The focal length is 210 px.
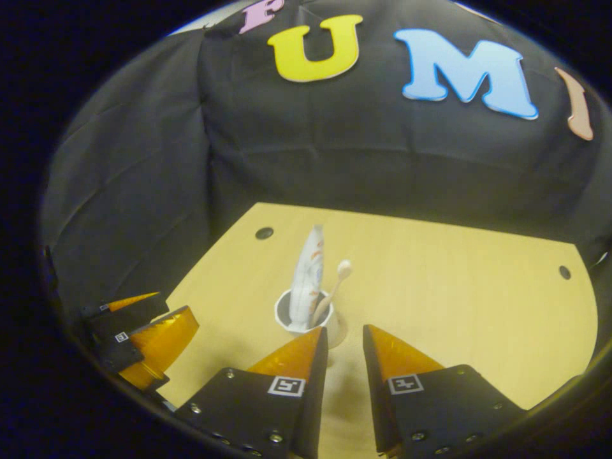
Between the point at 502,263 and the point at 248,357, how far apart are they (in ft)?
1.843

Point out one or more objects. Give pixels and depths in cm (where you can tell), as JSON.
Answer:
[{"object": "desktop", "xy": [459, 287], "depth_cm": 30.4}, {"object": "toothbrush", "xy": [333, 287]}, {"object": "cup", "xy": [284, 320]}, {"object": "toothpaste", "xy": [308, 271]}]

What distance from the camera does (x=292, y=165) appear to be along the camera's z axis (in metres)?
0.642

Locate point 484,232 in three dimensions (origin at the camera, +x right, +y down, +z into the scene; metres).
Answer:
(0.462, -0.006, 0.404)

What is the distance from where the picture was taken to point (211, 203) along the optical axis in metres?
1.032

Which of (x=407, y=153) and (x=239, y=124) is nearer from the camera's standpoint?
(x=407, y=153)

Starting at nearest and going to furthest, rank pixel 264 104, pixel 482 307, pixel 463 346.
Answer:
pixel 463 346 < pixel 482 307 < pixel 264 104

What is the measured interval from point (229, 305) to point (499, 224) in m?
0.712

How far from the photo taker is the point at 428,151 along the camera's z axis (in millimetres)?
402

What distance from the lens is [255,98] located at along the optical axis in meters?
0.549

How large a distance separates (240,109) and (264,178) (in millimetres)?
314

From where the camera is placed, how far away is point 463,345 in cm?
20.7

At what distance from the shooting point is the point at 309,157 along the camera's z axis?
0.592 metres

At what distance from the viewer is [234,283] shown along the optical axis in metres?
0.448

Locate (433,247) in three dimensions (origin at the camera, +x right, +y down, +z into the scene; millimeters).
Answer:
(292, 40, 417)

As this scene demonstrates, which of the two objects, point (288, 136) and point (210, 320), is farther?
point (288, 136)

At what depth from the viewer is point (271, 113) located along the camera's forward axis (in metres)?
0.560

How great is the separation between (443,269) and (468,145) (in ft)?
1.079
